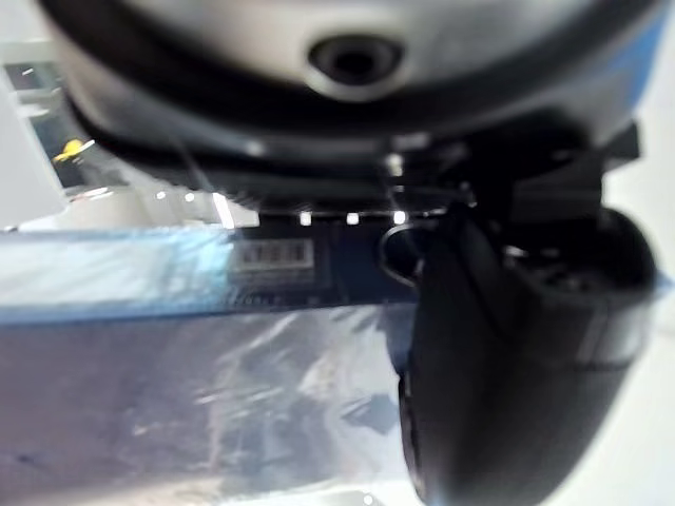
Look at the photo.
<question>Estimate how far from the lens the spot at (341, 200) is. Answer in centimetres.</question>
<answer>7.0 centimetres</answer>
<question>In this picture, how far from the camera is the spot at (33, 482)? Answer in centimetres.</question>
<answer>9.4 centimetres</answer>
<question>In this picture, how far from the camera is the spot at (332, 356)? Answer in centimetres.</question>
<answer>8.3 centimetres</answer>
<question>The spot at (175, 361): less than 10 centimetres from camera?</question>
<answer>yes</answer>
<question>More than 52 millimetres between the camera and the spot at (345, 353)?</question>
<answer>yes</answer>
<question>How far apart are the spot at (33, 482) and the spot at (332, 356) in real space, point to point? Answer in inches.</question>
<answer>4.0 inches</answer>
